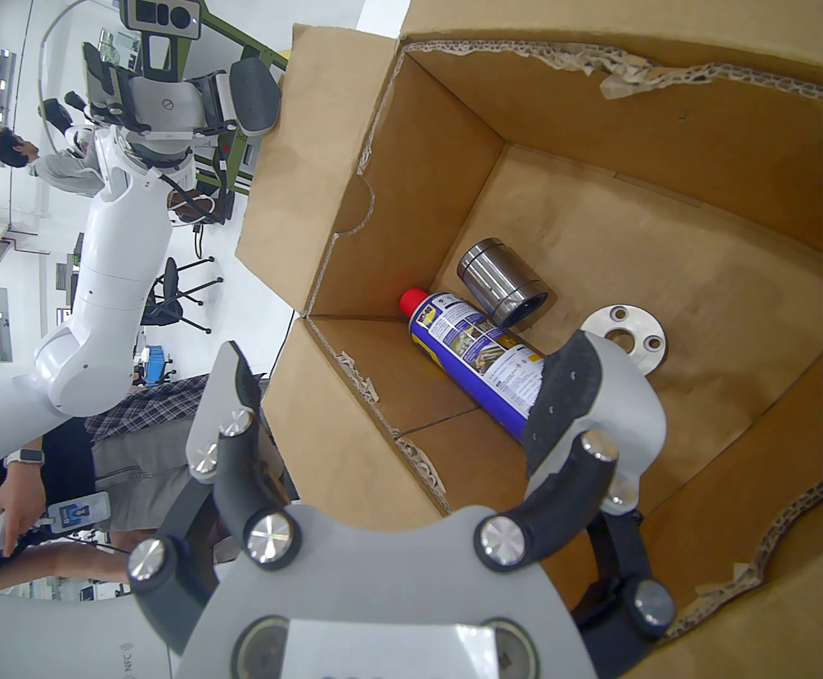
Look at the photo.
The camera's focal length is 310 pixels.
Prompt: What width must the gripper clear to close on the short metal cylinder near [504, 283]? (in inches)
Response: 2.0 in

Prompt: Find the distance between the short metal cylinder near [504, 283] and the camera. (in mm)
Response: About 256 mm from the camera.

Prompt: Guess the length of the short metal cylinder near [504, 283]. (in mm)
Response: Roughly 94 mm at its longest.

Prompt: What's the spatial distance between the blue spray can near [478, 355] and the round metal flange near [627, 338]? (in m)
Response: About 0.113 m, straight-line.

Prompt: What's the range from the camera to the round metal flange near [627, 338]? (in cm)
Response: The camera is 22.1 cm from the round metal flange near [627, 338].

